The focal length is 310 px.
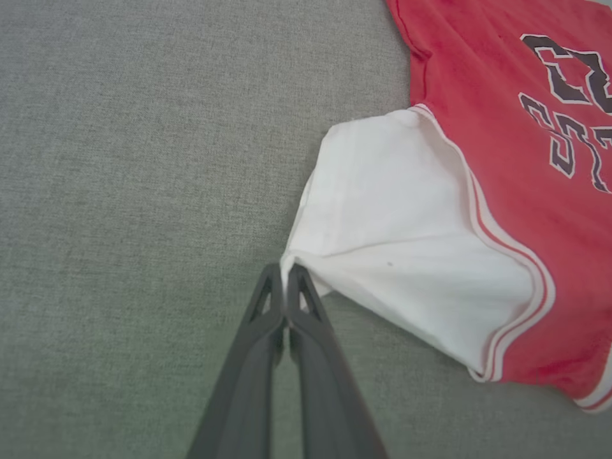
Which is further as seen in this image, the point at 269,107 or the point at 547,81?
the point at 547,81

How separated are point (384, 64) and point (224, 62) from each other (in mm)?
104

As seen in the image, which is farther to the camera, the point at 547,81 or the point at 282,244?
the point at 547,81

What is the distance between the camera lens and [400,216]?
158 millimetres

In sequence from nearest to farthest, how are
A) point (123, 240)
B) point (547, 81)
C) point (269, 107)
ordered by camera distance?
point (123, 240) → point (269, 107) → point (547, 81)

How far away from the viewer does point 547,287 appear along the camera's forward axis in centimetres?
14.7

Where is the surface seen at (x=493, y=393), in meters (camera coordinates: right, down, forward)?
(0.090, 0.078, 0.153)

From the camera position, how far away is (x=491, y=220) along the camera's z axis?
16.3 centimetres

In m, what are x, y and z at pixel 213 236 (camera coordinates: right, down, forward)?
(-0.044, 0.003, 0.146)

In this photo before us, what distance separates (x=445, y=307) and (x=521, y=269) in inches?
1.54

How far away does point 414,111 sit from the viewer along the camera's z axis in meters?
0.181

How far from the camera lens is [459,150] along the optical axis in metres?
0.175

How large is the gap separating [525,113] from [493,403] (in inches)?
6.97

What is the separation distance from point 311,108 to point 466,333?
14.1 centimetres

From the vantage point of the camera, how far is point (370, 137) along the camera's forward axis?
0.560ft

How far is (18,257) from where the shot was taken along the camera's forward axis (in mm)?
126

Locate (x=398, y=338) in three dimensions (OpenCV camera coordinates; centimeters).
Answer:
(4.3, 5.1, 15.0)

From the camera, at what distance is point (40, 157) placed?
13.9 cm

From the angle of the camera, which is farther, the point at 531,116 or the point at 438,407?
the point at 531,116

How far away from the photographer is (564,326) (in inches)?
6.06

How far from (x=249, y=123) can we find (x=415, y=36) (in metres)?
0.140

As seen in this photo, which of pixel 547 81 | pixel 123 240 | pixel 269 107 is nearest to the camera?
pixel 123 240

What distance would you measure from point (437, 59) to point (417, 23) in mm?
37
